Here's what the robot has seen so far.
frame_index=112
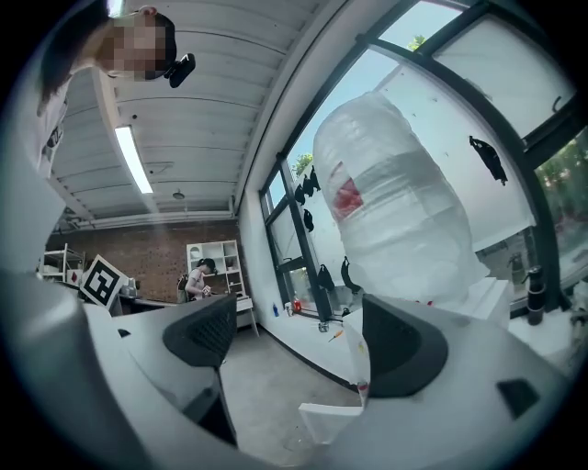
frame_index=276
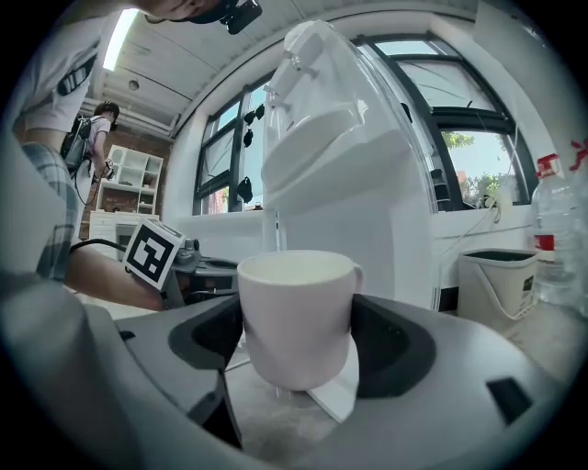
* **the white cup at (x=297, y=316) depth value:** 0.06 m
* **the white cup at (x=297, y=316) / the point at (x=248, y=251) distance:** 0.32 m
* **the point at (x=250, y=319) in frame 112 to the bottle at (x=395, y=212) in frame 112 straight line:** 3.27 m
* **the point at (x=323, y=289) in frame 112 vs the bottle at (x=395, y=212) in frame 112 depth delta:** 1.22 m
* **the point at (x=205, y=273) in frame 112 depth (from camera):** 1.80 m
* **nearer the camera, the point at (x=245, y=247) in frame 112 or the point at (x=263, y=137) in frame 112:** The point at (x=263, y=137) in frame 112
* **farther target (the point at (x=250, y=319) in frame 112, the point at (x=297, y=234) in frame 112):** The point at (x=250, y=319) in frame 112
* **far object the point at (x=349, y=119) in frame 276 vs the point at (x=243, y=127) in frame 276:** The point at (x=243, y=127) in frame 276
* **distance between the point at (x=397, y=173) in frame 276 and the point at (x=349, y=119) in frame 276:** 0.08 m
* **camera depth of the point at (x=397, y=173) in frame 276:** 0.12 m
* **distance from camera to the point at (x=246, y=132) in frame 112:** 1.70 m
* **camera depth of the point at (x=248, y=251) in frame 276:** 0.35 m
